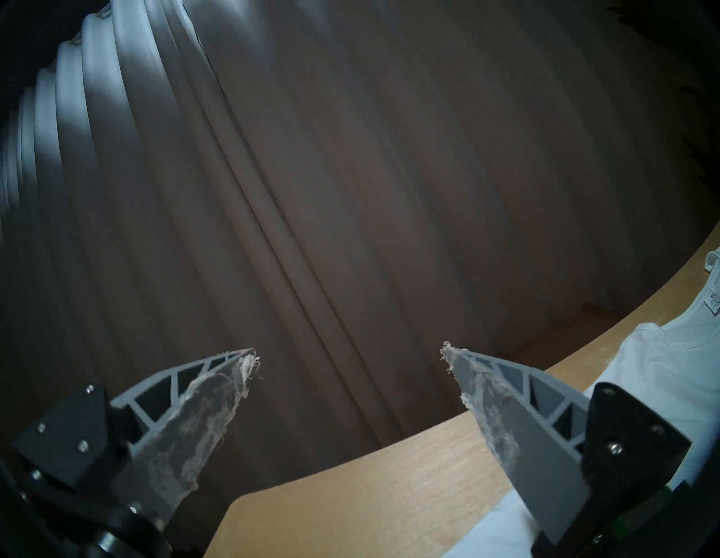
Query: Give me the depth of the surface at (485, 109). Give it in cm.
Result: 81 centimeters.
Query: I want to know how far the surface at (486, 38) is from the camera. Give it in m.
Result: 0.76 meters.
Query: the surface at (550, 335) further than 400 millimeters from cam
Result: Yes.
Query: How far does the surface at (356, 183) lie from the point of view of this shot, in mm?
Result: 854 millimeters.
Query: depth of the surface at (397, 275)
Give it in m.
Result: 0.87 meters.
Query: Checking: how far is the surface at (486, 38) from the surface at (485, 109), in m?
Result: 0.27 meters.
